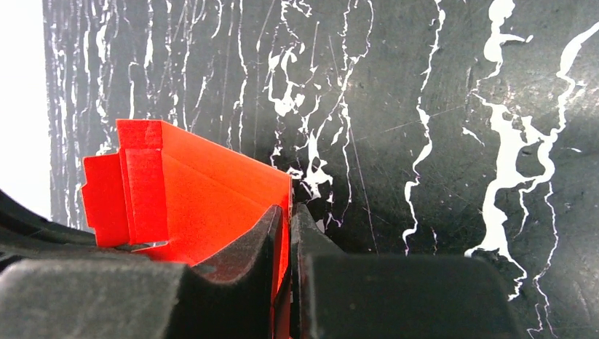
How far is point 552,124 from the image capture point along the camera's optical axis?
0.12m

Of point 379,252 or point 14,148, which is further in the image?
point 14,148

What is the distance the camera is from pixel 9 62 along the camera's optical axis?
0.54 metres

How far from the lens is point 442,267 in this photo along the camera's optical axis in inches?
1.29

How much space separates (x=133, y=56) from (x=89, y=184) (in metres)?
0.18

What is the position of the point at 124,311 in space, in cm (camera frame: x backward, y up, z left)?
(-3.0, -1.4, 1.7)

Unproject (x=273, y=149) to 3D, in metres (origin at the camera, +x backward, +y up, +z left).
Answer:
(-0.214, 0.013, 0.018)

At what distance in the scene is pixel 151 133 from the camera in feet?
0.71

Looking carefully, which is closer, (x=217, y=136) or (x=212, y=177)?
(x=212, y=177)

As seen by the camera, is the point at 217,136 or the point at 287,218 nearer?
the point at 287,218

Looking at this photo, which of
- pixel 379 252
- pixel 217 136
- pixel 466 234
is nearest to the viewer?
pixel 466 234

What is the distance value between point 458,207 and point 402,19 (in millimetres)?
94

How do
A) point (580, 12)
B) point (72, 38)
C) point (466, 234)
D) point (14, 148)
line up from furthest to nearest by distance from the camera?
point (14, 148), point (72, 38), point (466, 234), point (580, 12)

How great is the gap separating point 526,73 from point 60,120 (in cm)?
62.5

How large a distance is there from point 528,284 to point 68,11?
1.967ft

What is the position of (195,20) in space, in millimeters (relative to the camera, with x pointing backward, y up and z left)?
(-260, 123, 85)

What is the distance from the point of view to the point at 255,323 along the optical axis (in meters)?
0.07

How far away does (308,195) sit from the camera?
197mm

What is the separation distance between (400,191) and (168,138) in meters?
0.15

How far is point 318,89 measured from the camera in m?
0.19

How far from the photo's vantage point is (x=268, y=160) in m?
0.22

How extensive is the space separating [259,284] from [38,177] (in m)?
0.72

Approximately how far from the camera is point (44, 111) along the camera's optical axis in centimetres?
57.7
